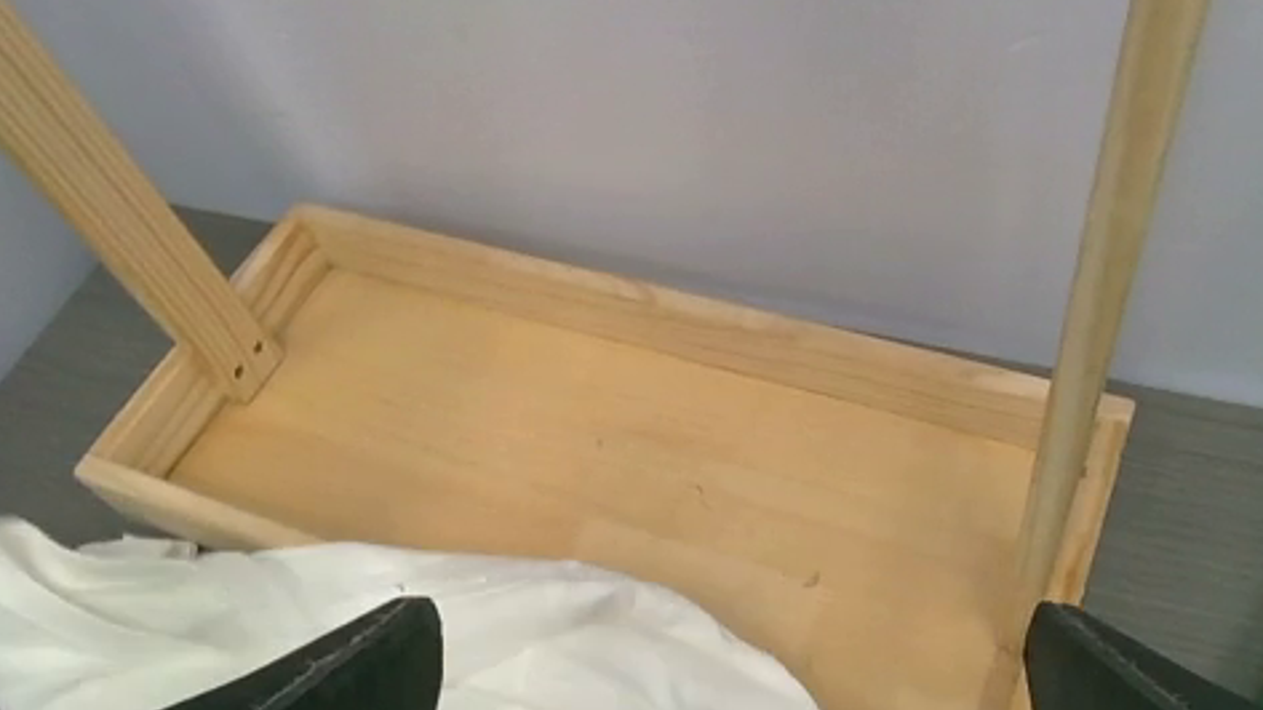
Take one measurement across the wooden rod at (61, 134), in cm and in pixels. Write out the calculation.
Physical size ~ 4.4 cm
Edges: (22, 166), (91, 111)
Size in the image = sqrt((91 - 22)**2 + (166 - 111)**2) = 88 px
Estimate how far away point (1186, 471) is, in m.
0.59
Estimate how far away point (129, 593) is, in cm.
58.1
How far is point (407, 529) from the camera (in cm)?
62.5
